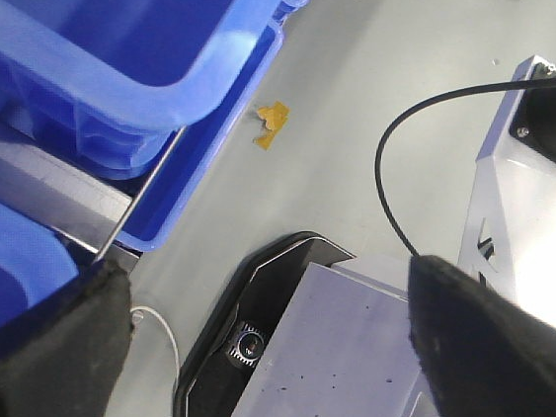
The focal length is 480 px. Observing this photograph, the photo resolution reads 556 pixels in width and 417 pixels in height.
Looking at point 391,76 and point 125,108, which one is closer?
point 125,108

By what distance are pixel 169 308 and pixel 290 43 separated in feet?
2.284

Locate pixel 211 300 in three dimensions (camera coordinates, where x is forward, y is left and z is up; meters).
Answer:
(1.055, 0.143, -0.198)

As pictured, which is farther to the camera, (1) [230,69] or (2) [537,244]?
(2) [537,244]

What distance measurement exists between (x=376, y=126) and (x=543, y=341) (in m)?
1.189

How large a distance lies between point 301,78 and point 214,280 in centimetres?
53.3

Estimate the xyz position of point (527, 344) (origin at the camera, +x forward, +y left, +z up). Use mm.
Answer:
(77, -38, -21)

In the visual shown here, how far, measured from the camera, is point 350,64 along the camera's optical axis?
4.046 feet

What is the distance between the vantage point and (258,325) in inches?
38.05

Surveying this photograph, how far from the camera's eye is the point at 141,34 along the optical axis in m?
0.321

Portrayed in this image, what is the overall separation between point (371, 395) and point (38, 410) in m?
0.640

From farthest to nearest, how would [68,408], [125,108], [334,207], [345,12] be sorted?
[345,12]
[334,207]
[125,108]
[68,408]

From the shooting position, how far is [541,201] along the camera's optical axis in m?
0.438

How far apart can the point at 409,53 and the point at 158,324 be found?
926mm

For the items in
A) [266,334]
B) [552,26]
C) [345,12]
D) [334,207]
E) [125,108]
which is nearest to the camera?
[125,108]

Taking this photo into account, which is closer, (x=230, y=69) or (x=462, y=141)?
(x=230, y=69)

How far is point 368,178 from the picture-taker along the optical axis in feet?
3.929

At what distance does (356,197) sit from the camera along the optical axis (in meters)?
1.181

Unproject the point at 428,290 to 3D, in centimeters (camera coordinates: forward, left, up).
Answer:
(10.6, -3.2, -1.7)

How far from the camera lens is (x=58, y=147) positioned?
11.43 inches

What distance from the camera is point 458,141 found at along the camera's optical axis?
1299 millimetres

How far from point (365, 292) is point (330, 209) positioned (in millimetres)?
423

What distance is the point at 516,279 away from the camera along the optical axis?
0.464 meters
